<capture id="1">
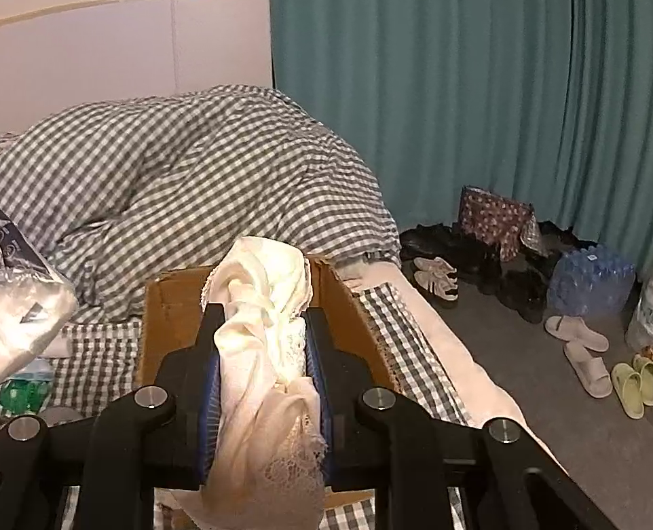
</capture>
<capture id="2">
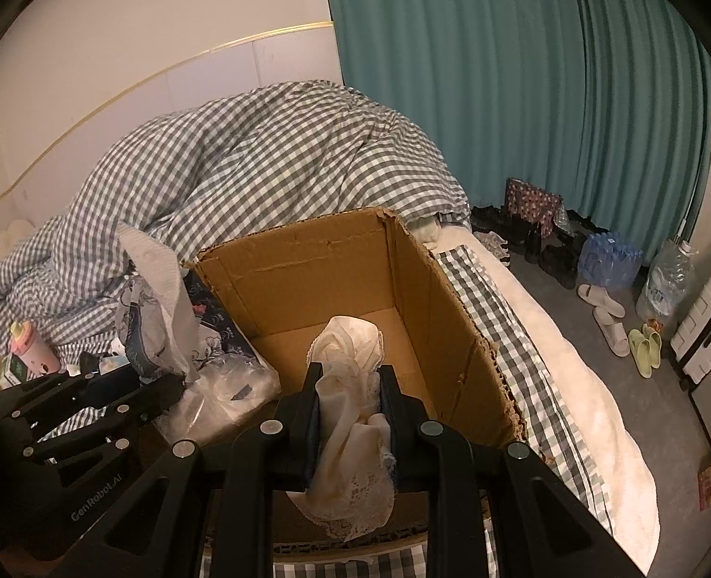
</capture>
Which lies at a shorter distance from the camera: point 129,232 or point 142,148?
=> point 129,232
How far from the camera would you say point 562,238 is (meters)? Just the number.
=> 1.42
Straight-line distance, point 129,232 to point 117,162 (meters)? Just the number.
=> 0.38
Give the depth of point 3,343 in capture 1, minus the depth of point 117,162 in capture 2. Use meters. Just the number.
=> -0.17
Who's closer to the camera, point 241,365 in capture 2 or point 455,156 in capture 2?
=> point 241,365 in capture 2
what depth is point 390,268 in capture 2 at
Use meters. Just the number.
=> 0.33
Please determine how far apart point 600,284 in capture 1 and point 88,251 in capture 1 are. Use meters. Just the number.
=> 1.72
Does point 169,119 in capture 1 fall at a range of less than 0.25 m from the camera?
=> Nope
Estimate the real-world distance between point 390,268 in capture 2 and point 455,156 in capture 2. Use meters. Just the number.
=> 1.33
